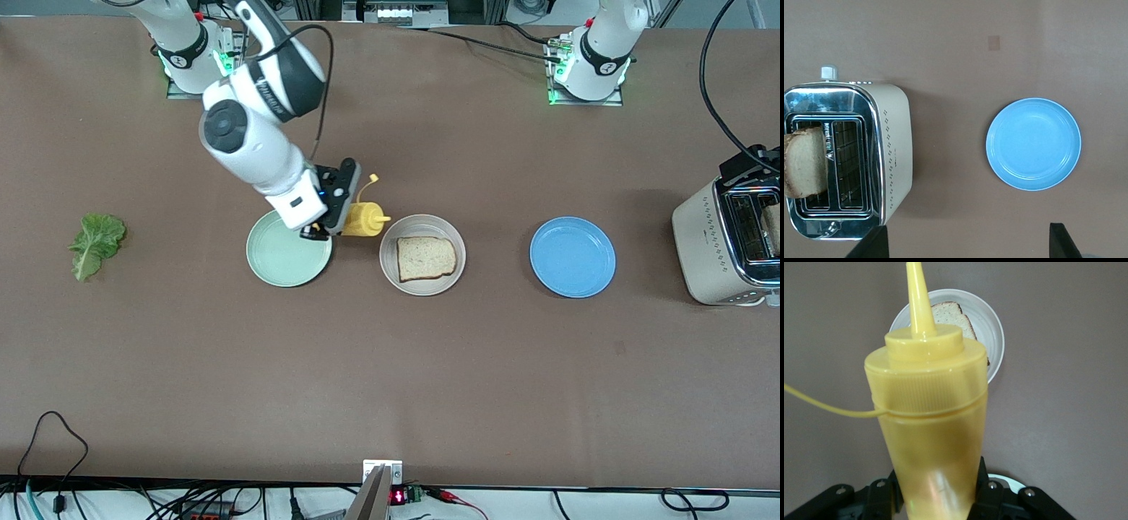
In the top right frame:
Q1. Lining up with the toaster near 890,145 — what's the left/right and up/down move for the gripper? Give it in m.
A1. left: 0.150 m and up: 0.007 m

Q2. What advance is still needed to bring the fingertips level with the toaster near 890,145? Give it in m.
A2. approximately 0.282 m

